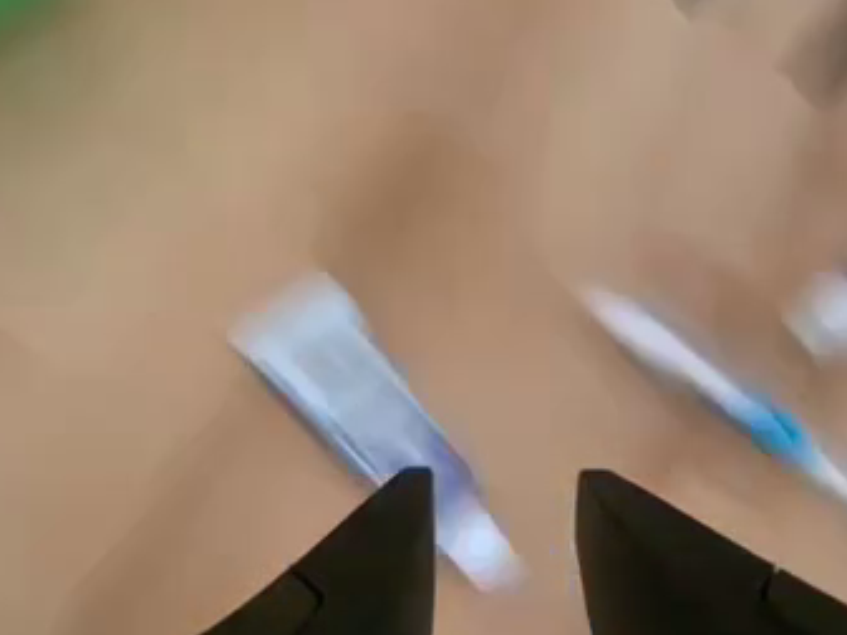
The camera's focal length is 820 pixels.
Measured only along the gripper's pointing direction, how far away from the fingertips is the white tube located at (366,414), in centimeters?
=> 12.1 centimeters
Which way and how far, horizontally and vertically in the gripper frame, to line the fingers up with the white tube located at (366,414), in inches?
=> left: 1.2 inches; down: 1.5 inches
